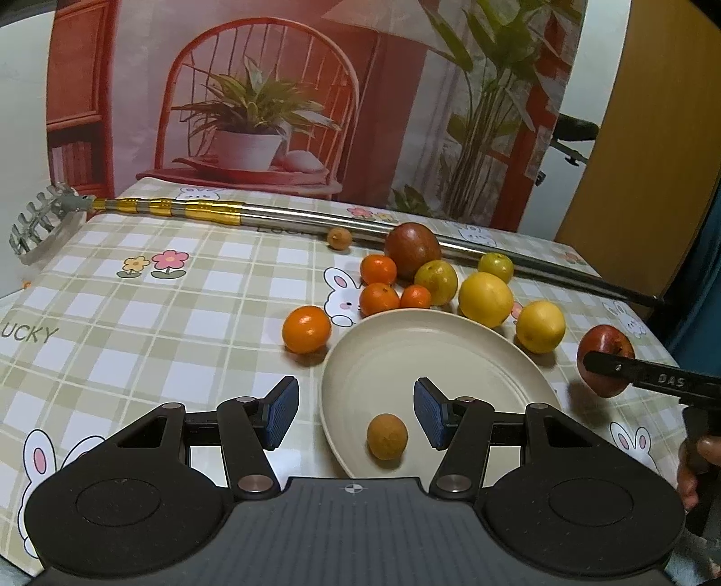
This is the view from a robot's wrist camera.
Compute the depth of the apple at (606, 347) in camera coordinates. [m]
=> 0.237 m.
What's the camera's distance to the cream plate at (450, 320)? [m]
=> 0.292 m.
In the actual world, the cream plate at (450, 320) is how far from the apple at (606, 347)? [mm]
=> 152 mm.
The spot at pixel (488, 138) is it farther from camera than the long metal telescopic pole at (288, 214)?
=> Yep.
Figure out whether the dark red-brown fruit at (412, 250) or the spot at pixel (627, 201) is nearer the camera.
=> The dark red-brown fruit at (412, 250).
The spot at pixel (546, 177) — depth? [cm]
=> 99.7 cm.
